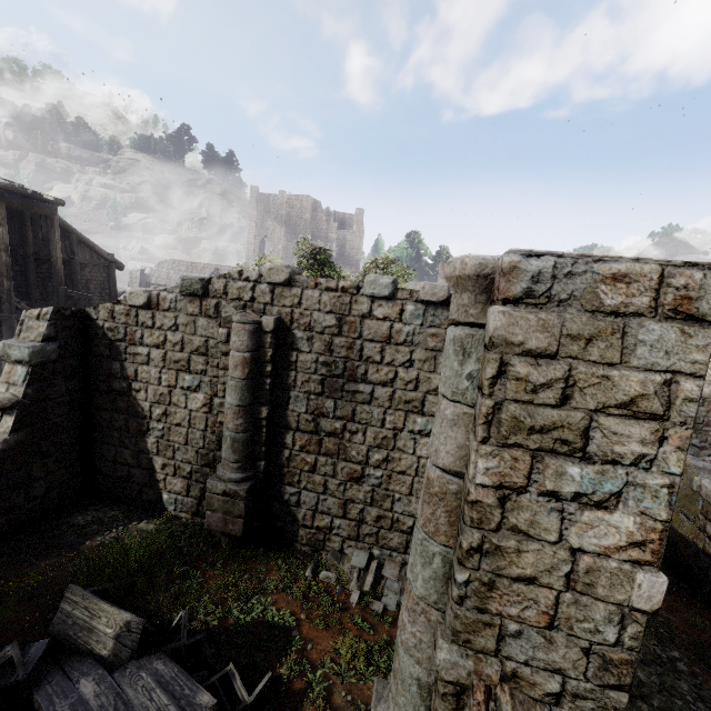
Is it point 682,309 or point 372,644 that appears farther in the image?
point 372,644

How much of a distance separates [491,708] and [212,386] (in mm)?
7751

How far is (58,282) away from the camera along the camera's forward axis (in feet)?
57.9

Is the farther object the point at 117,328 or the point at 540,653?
the point at 117,328

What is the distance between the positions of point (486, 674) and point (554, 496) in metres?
1.53

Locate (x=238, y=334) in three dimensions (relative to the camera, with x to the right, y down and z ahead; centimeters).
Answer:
(-254, -45, 771)

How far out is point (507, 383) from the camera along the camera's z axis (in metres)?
2.46

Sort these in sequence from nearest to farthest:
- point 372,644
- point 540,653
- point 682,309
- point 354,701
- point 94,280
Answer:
point 682,309, point 540,653, point 354,701, point 372,644, point 94,280

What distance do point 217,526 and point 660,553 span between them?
27.2 feet

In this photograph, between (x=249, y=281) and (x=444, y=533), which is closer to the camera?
(x=444, y=533)

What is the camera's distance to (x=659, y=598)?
7.88 ft

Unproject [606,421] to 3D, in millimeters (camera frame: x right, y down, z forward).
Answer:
(1667, 440, 2365)

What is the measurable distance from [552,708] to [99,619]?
6.75 m

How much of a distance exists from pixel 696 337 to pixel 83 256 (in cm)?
2680

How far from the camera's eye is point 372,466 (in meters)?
8.09

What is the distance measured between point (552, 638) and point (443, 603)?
0.82 meters

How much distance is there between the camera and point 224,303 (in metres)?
8.30

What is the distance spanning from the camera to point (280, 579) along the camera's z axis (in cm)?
767

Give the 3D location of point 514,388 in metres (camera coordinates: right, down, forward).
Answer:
(1.10, 0.23, 2.45)

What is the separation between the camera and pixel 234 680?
513 centimetres

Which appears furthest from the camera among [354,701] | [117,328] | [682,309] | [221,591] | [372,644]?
[117,328]

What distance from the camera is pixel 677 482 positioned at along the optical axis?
7.61 feet

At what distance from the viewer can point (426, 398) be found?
764 cm
